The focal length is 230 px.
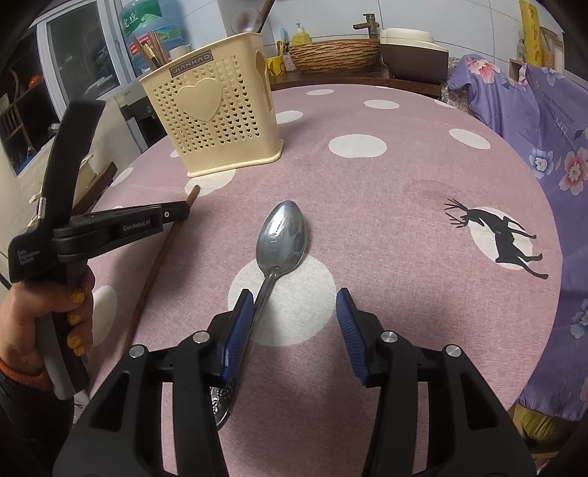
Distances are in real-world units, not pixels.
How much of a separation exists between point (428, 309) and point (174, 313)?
170 mm

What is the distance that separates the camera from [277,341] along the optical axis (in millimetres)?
120

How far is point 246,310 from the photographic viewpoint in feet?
0.329

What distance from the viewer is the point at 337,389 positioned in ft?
0.312

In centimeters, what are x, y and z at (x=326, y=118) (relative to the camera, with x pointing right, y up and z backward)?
(5.2, 19.5, -33.3)

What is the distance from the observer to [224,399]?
9.6 centimetres

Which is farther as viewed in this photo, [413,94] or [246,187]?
[413,94]

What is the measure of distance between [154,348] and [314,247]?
0.140 m

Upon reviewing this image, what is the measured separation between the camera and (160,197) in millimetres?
262

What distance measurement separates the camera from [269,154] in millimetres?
254

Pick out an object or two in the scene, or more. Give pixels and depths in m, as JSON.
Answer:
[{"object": "spoon", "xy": [281, 239], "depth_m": 0.148}]

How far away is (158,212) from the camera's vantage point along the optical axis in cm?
13.2

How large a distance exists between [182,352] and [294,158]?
0.234 metres

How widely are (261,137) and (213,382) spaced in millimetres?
238

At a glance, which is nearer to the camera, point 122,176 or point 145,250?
point 145,250

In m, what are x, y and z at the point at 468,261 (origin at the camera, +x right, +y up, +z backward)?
(0.122, -0.017, -0.125)

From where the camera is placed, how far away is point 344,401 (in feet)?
0.295

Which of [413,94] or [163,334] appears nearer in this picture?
[163,334]
